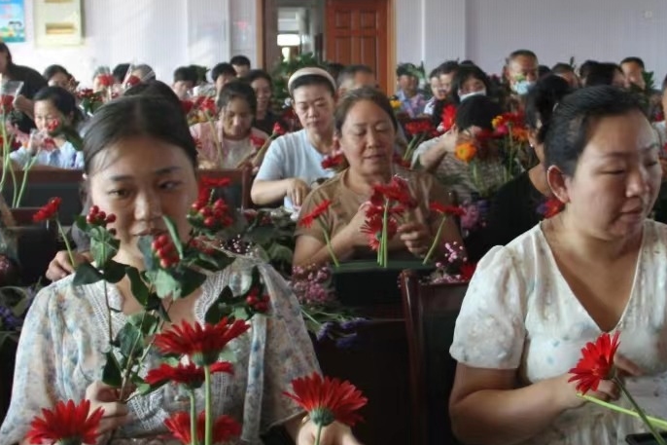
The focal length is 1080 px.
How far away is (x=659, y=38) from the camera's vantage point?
36.6 ft

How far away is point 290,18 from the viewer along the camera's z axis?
10792mm

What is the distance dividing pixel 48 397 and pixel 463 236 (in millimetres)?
1737

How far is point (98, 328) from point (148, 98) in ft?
1.21

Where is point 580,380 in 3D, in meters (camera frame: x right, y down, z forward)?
(0.25, 0.16, 1.10)

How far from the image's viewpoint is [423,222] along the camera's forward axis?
111 inches

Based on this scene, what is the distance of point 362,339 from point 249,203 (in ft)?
6.21

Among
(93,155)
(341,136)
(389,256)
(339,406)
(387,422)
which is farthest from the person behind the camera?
(341,136)

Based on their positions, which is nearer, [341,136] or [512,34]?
[341,136]

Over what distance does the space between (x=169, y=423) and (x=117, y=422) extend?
0.13 metres

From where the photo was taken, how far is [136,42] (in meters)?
10.6

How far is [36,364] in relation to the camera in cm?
156

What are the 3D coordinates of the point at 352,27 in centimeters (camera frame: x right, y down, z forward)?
(19, -195, 1083)

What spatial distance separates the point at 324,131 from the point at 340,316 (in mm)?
2273

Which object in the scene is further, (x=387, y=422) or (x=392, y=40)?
(x=392, y=40)

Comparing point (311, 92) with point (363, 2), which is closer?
point (311, 92)

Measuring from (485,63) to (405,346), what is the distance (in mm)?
8984

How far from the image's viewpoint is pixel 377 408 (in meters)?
2.26

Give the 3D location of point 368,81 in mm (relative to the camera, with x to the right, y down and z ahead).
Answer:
(202, -800, 6126)

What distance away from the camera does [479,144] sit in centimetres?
351

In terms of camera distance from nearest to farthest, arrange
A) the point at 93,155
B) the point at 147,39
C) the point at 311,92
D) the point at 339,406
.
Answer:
the point at 339,406 < the point at 93,155 < the point at 311,92 < the point at 147,39

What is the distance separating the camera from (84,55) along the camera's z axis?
10.6 meters

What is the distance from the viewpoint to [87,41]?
10.6 metres
